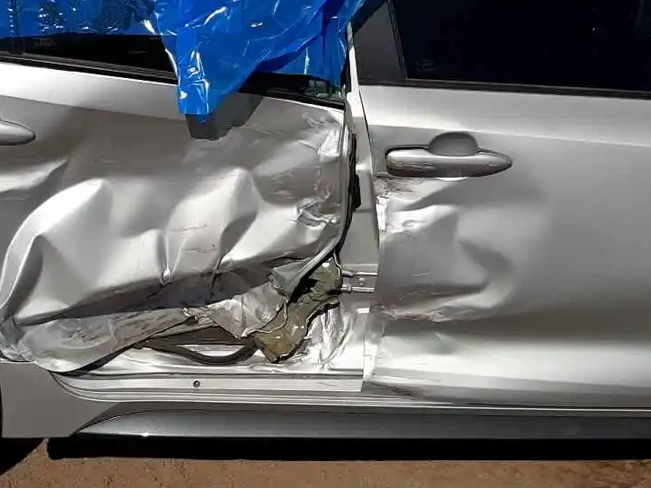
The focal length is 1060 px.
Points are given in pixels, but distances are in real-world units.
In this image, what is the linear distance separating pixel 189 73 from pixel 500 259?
0.89 metres

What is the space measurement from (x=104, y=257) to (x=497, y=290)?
3.24 feet

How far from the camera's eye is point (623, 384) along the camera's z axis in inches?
111

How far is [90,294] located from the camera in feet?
8.65

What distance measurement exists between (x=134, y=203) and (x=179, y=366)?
473mm

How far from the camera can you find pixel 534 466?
323 cm

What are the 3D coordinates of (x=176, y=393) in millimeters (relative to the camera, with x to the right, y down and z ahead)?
(-386, 385, 2728)

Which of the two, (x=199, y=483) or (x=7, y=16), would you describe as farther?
(x=199, y=483)

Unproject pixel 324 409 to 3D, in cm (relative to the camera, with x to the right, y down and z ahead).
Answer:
(-1, 43, 277)

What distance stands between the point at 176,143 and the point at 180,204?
160 mm

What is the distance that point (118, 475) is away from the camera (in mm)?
3050

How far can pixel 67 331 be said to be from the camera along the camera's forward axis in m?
2.68

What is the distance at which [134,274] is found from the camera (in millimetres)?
2645

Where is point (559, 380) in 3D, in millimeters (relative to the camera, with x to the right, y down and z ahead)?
(593, 347, 2802)

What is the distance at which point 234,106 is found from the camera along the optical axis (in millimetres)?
2575

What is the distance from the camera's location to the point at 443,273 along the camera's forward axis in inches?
106

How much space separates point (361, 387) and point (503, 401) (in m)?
0.36

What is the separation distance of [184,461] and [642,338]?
133 centimetres

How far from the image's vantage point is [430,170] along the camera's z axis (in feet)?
8.48
